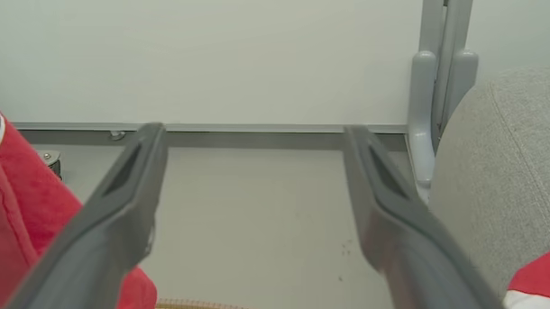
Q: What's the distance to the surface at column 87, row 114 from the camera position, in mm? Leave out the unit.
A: 963
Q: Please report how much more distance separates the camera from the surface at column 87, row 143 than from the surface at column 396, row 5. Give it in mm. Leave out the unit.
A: 313
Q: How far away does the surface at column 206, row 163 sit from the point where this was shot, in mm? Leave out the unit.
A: 954
